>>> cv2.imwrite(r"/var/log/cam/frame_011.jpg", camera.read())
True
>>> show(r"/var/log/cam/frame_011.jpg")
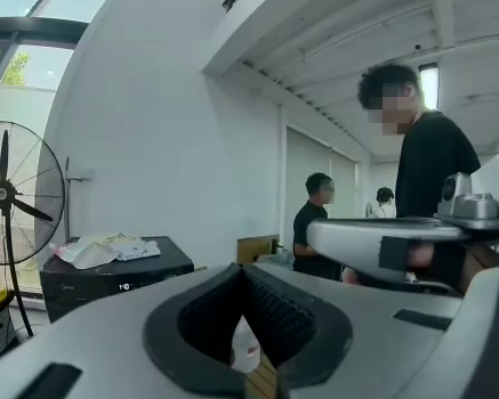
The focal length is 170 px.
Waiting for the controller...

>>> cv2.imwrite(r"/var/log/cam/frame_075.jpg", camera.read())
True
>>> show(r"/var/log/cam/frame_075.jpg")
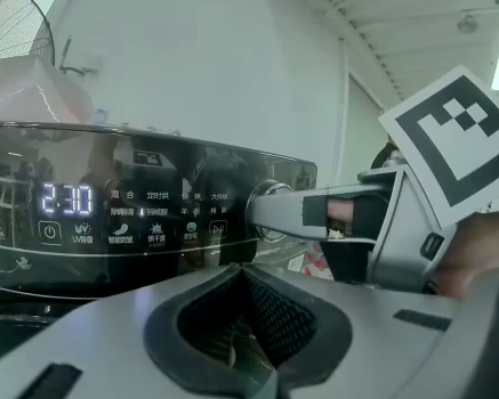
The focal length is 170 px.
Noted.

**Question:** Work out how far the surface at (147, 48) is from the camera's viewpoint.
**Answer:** 0.55 m

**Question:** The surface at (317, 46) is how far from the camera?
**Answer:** 1.15 m

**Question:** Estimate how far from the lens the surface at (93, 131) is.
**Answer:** 0.09 m

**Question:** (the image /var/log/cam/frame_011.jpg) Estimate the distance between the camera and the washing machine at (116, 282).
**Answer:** 0.47 m

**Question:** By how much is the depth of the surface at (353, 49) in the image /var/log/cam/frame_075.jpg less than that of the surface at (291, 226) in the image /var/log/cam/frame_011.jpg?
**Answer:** 1.08 m

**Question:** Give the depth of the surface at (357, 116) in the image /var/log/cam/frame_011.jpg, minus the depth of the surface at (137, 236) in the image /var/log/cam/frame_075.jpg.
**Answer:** 2.55 m

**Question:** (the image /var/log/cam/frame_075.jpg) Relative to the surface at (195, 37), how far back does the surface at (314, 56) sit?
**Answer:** 0.50 m

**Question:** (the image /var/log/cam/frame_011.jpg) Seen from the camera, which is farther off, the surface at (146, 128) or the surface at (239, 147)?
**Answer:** the surface at (239, 147)

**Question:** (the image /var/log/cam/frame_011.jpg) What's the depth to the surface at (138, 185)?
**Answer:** 1.11 m

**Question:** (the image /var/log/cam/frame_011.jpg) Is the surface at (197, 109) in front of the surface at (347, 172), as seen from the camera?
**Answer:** yes

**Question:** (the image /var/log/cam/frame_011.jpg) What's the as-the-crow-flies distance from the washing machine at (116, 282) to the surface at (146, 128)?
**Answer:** 1.09 m

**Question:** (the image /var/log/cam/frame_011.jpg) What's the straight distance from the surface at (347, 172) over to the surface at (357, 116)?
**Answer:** 1.82 m

